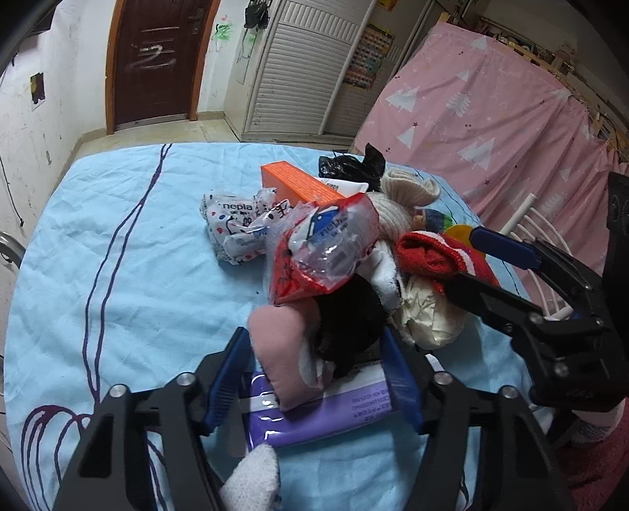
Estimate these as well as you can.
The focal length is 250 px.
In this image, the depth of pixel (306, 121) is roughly 197.6 centimeters.
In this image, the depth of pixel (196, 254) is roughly 14.9 centimeters.
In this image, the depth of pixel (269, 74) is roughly 144.8 centimeters.
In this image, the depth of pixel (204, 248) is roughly 15.4 centimeters.
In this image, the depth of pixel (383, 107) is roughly 145.9 centimeters.
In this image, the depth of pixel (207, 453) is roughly 7.7 centimeters.
